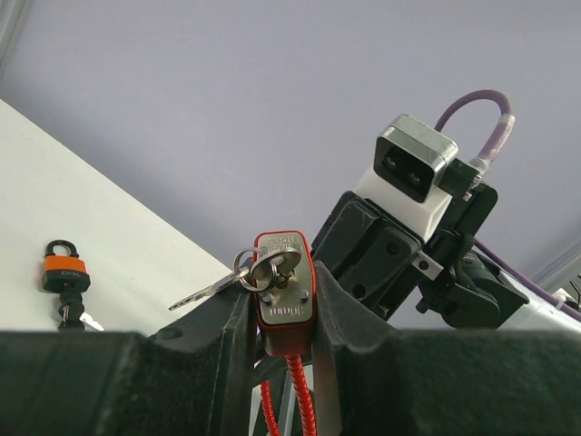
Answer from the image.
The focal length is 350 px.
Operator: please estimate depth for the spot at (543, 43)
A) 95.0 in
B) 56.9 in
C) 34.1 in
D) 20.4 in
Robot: D) 20.4 in
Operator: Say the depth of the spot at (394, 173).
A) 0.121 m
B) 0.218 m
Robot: B) 0.218 m
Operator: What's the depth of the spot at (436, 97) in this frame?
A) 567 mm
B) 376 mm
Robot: A) 567 mm
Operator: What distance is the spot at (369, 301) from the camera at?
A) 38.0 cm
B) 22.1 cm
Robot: B) 22.1 cm
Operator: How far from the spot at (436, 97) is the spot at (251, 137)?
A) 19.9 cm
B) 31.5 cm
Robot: B) 31.5 cm
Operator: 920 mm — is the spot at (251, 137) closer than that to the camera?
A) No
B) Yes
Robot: B) Yes
